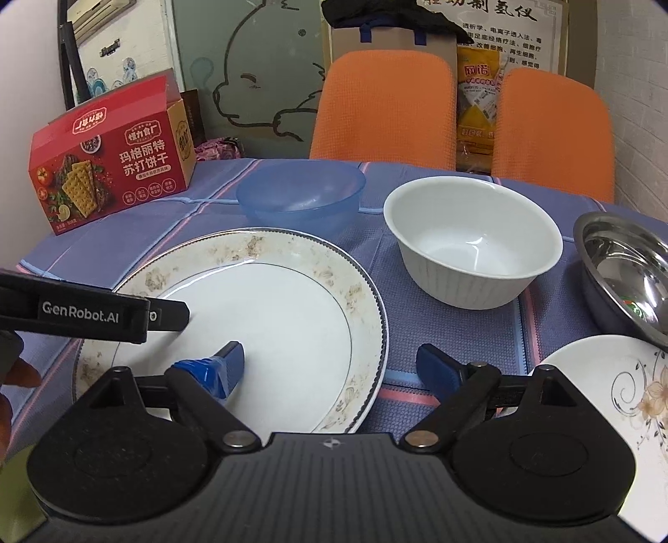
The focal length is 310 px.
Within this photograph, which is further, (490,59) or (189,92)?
(189,92)

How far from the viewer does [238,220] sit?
0.282 metres

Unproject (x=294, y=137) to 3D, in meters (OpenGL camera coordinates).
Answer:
(-0.182, 0.635, -1.366)

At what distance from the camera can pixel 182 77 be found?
4.207 ft

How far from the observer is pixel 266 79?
120.8 centimetres

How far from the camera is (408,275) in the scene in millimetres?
208

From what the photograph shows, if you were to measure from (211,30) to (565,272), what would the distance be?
1658mm

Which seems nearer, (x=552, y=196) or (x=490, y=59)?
(x=552, y=196)

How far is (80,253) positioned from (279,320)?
0.277 metres

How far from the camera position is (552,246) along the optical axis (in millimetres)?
153

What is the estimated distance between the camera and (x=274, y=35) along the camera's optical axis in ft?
3.467

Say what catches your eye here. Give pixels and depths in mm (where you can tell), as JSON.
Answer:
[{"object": "blue translucent bowl", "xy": [301, 194], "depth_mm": 283}, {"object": "red cracker box", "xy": [113, 163], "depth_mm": 299}, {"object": "small flowered plate", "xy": [618, 389]}, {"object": "white ribbed bowl", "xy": [474, 240], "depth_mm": 219}, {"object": "steel bowl", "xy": [626, 267]}]

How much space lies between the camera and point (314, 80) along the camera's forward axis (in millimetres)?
1165

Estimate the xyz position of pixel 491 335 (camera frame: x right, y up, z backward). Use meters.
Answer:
(0.093, -0.037, -0.164)

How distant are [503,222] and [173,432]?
0.755 feet

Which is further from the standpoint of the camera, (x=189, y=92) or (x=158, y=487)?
(x=189, y=92)

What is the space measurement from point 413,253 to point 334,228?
7.9 cm

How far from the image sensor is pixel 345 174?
259 mm
